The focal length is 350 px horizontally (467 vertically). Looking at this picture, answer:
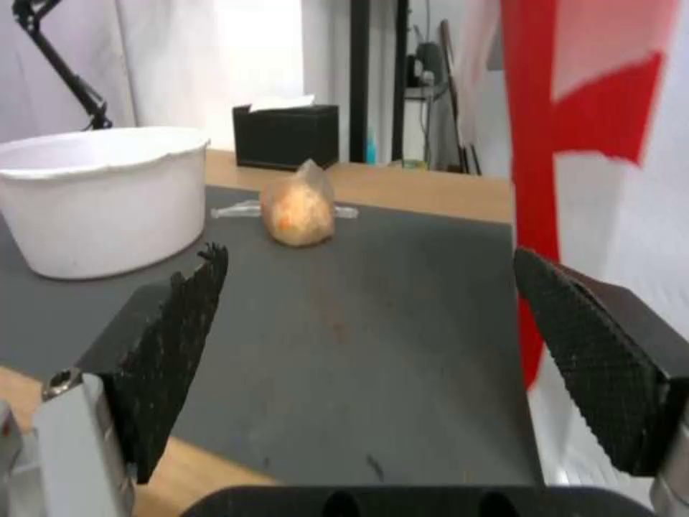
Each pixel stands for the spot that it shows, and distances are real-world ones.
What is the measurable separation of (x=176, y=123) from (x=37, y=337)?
767mm

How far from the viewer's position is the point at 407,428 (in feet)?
0.77

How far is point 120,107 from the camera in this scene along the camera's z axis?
97.1 centimetres

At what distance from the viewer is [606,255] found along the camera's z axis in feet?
0.51

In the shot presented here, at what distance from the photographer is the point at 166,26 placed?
0.91 m

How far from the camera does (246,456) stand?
0.21 meters

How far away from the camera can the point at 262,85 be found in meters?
0.85

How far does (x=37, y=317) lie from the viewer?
334 mm

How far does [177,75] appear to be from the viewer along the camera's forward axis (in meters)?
0.93

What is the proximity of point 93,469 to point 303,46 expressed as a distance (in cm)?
85.6

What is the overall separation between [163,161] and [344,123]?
72.9 cm

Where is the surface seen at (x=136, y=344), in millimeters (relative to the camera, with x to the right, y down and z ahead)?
(-45, 14, 75)

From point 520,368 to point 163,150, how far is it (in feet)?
1.66

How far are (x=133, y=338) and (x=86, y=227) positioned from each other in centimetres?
34.7

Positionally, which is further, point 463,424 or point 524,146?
point 463,424

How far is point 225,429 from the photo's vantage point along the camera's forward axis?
0.23 m

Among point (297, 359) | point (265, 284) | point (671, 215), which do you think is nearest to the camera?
point (671, 215)

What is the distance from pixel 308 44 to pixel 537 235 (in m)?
0.77

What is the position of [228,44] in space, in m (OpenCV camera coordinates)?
(-0.288, -0.393, 0.857)

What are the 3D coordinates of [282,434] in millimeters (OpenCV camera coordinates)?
(-42, 87, 230)

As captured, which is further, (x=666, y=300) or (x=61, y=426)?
(x=666, y=300)

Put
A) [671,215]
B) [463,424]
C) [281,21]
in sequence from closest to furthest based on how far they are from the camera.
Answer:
[671,215] < [463,424] < [281,21]

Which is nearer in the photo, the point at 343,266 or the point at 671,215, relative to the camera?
the point at 671,215
